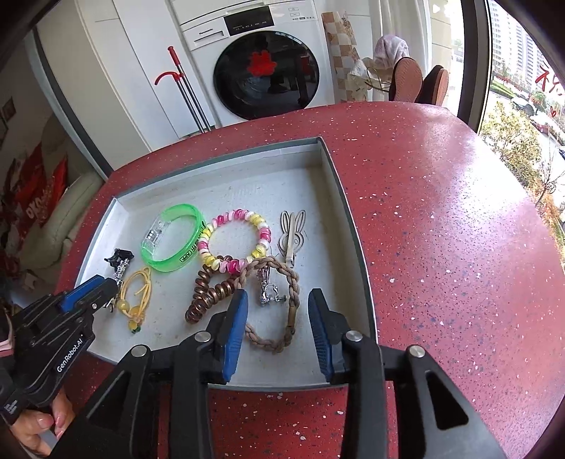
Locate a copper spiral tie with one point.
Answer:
[208, 293]

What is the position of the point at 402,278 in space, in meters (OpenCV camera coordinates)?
(0.093, 0.028, 0.138)

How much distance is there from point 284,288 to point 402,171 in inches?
6.83

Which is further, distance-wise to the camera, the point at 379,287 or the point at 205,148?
the point at 205,148

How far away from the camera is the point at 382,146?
0.739ft

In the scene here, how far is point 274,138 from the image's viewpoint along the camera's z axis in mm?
280

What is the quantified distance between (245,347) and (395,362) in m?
0.101

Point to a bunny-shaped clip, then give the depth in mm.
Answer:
[292,237], 173 mm

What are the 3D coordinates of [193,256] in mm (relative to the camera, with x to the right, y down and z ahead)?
(-75, 14, 186)

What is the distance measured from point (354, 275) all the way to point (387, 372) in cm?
7.4

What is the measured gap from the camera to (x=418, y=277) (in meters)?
0.135

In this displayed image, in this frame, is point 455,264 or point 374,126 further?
point 374,126

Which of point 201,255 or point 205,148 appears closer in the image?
point 201,255

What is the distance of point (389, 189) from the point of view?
0.186 metres

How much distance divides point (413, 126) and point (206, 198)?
30.5 centimetres

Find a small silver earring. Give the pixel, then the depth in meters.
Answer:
(265,289), 0.149 meters

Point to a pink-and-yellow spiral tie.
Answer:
[236, 240]

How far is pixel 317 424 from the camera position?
9.7 centimetres

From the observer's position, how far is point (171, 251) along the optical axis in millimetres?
198

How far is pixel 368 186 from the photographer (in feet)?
0.635

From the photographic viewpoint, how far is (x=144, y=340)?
0.150 m
